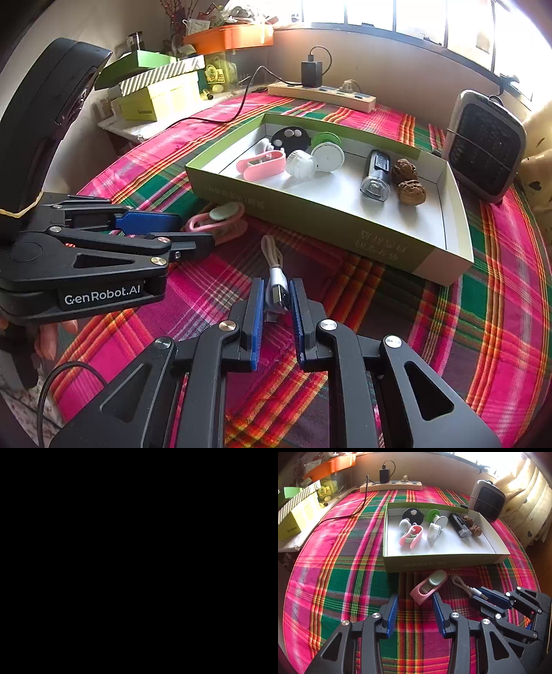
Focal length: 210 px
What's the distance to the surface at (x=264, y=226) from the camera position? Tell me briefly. Roughly 17.0 cm from the viewpoint.
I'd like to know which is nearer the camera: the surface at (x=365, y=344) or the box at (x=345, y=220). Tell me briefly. Should be the surface at (x=365, y=344).
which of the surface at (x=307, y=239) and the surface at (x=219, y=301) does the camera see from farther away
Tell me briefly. The surface at (x=307, y=239) is the farther one.
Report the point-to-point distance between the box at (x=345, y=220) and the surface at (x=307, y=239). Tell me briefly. 3.9 cm or so.
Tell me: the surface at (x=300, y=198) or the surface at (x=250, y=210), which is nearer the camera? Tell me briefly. That's the surface at (x=300, y=198).
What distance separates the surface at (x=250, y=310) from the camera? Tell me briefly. 8.8 cm from the camera.
